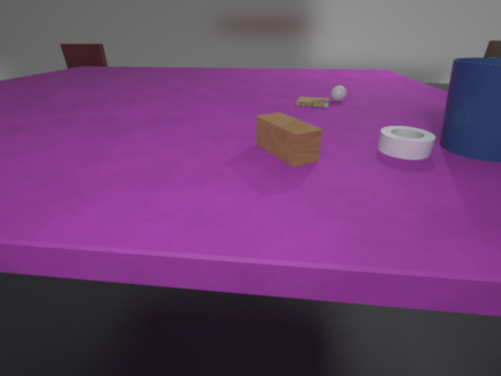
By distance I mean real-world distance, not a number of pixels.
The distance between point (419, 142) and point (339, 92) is 253 millimeters.
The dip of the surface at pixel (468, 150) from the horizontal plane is 81 deg.
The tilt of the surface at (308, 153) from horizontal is 90 deg.
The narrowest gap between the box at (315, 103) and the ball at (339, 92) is 8 millimeters.
